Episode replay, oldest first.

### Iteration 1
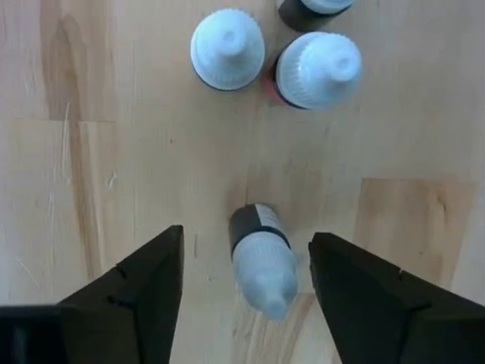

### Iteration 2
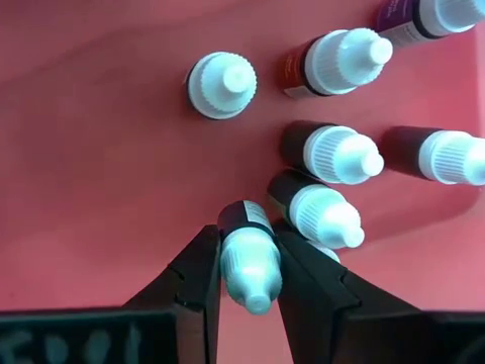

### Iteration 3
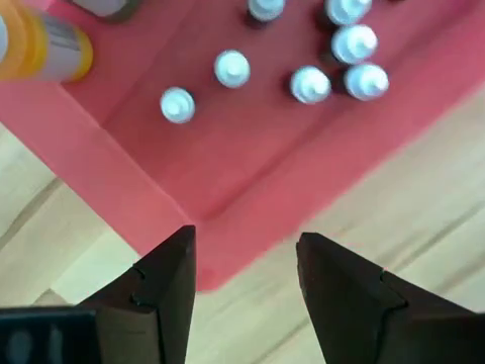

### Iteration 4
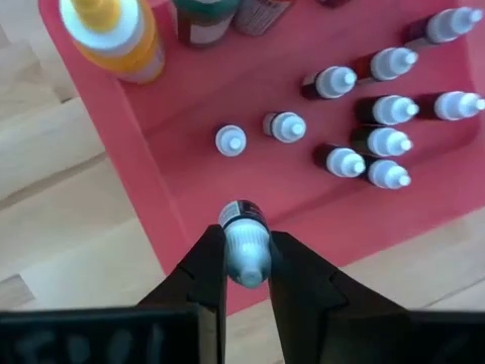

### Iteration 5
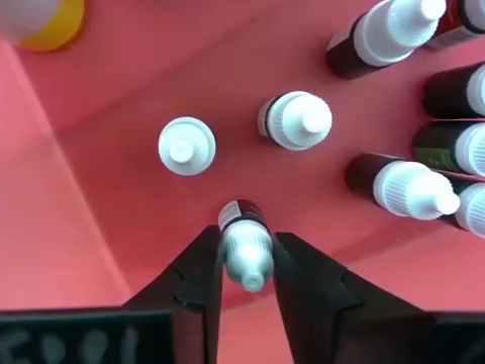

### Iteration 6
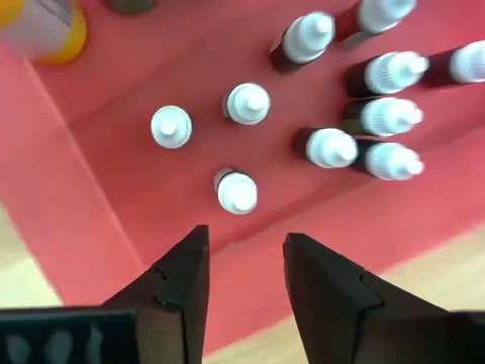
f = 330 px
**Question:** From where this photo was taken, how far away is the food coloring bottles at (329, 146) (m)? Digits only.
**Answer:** 0.141

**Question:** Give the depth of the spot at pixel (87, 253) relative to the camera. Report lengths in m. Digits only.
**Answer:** 0.132

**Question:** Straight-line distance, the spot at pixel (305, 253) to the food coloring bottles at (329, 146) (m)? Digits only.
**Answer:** 0.066

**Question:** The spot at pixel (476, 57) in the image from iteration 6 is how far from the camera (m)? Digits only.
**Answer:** 0.150

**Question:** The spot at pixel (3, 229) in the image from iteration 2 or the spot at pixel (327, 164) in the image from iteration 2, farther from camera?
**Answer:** spot at pixel (3, 229) in the image from iteration 2

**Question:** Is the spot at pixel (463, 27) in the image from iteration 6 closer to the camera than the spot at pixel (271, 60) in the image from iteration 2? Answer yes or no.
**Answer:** no

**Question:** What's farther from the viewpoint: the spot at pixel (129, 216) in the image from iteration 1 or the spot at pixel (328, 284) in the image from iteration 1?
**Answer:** spot at pixel (129, 216) in the image from iteration 1

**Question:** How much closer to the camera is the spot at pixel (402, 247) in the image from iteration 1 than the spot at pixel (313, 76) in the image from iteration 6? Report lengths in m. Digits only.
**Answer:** 0.049

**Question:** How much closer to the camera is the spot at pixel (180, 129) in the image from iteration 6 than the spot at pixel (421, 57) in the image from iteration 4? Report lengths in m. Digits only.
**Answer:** 0.104

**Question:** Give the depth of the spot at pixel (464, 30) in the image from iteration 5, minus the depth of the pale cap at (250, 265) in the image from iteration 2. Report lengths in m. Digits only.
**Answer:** 0.027

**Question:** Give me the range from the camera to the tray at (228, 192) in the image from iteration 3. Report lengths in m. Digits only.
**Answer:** 0.227

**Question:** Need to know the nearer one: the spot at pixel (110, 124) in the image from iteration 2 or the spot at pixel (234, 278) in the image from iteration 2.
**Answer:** spot at pixel (234, 278) in the image from iteration 2

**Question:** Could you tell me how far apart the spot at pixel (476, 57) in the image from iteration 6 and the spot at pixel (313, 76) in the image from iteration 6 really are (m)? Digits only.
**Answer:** 0.071

